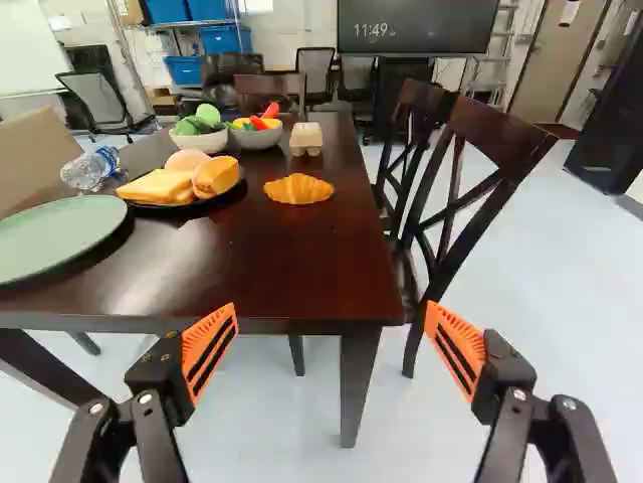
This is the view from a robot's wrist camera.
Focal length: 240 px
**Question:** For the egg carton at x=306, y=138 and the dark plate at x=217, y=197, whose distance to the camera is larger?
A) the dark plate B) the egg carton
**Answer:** B

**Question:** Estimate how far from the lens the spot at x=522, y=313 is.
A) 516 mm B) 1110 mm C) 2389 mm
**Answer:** B

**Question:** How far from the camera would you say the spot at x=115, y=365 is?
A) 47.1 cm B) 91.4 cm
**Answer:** B

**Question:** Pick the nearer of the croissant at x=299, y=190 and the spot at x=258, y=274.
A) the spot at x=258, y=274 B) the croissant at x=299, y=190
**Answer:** A

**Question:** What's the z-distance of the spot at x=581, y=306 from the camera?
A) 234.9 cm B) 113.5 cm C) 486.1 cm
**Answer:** B

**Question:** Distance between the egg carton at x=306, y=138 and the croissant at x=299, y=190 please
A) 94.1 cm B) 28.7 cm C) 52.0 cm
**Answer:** B

